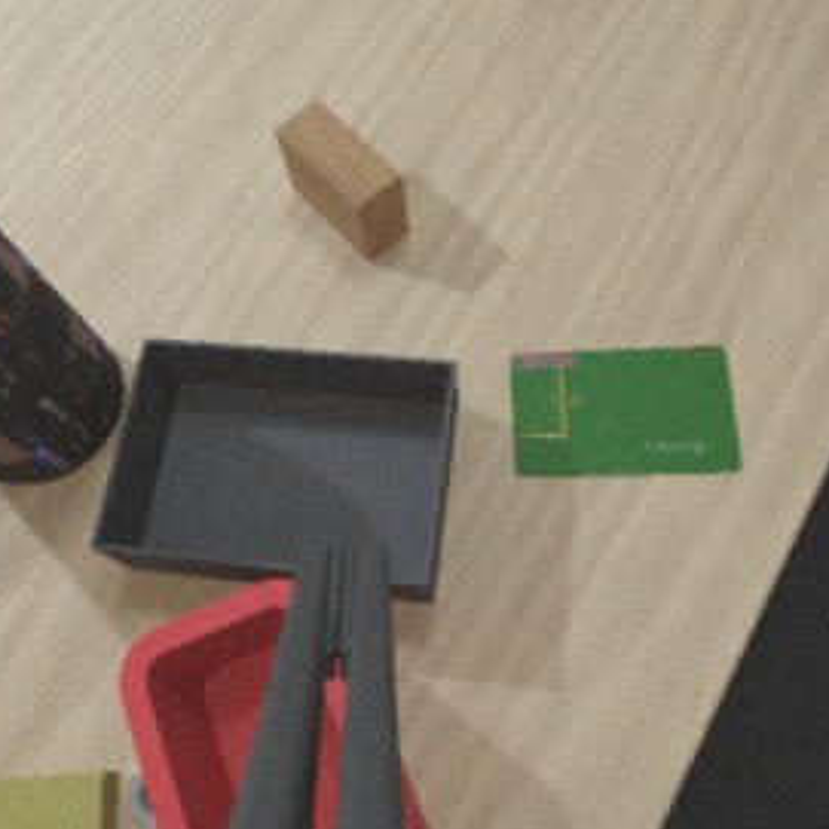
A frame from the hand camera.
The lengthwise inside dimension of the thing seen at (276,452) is 11.6 centimetres.
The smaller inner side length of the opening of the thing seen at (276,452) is 7.9 centimetres.
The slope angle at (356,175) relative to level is 1°.
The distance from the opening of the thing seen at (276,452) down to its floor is 3.5 centimetres.
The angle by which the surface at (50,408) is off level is 90°.
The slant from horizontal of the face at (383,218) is 90°.
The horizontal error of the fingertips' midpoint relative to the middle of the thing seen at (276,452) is 7.4 centimetres.
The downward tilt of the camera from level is 66°.
